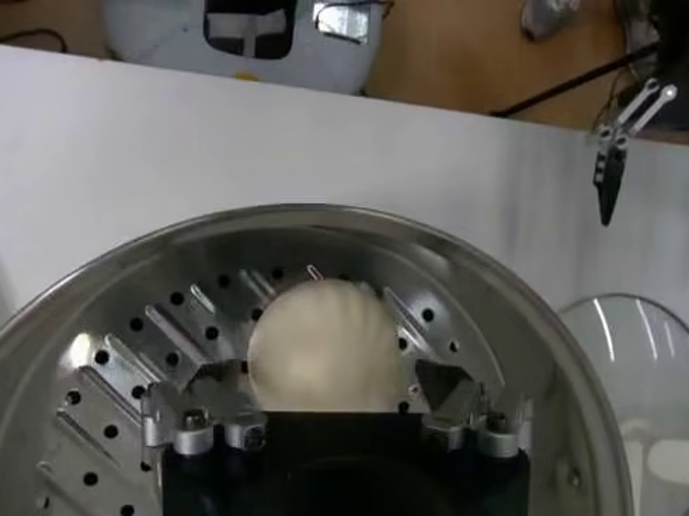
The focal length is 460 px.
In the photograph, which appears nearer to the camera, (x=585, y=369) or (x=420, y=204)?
(x=585, y=369)

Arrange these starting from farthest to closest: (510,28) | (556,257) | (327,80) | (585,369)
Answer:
(510,28) → (327,80) → (556,257) → (585,369)

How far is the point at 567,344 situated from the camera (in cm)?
21.0

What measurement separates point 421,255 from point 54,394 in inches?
7.65

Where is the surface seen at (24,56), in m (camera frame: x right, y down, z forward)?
(-0.239, -0.151, 0.323)

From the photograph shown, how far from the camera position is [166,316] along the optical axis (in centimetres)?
22.2

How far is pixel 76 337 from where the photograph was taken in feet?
0.677

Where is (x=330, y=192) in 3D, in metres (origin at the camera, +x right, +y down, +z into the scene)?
(-0.013, -0.058, 0.407)

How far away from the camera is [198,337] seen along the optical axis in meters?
0.228

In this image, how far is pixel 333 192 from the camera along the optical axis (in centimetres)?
40.8

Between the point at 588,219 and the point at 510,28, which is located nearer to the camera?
the point at 588,219

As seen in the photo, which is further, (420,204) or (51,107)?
(420,204)

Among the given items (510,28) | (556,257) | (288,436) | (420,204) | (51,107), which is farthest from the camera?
(510,28)

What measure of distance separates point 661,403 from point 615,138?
0.315 meters

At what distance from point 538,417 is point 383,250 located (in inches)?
4.86

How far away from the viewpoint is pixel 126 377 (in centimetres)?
21.8

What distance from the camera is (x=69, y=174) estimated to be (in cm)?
33.5

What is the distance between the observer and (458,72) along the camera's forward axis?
4.234 feet

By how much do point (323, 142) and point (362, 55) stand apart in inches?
24.36

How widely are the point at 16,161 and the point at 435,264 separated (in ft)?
1.022

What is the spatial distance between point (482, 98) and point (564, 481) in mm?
1241

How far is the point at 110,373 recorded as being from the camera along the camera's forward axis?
21.6cm

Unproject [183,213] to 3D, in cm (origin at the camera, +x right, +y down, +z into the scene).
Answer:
(-13.2, -3.6, 36.4)
